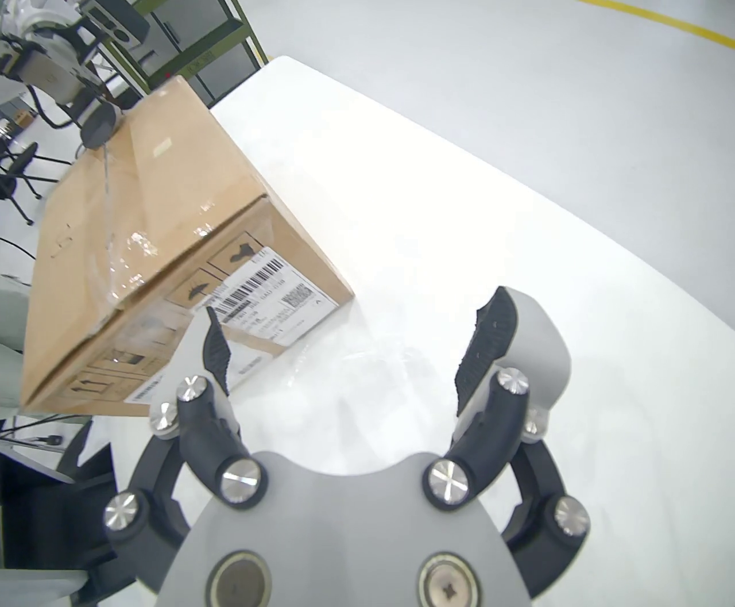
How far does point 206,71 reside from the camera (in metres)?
1.49

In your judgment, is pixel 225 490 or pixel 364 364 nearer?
pixel 225 490

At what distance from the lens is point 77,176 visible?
11.33 inches

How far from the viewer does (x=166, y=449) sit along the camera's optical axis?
0.244 ft

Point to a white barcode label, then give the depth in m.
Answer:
(265,295), 0.223 m

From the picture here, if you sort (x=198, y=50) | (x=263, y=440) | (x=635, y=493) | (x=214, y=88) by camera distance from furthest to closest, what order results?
(x=214, y=88) > (x=198, y=50) > (x=263, y=440) > (x=635, y=493)

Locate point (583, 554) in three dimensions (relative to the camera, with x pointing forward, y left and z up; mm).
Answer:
(159, -152, -176)

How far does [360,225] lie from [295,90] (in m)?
0.36

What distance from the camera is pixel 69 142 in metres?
2.20

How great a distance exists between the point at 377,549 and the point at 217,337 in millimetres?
89

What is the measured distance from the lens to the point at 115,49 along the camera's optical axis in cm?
113.6

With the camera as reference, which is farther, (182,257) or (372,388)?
(372,388)

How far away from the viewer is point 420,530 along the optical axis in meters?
0.05

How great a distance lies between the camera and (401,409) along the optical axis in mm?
239

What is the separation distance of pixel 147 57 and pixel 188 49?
0.23 metres

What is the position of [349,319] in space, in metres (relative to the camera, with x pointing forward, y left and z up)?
(0.292, 0.009, -0.030)

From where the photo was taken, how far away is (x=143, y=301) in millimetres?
170

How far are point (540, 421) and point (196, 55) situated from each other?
6.174 ft
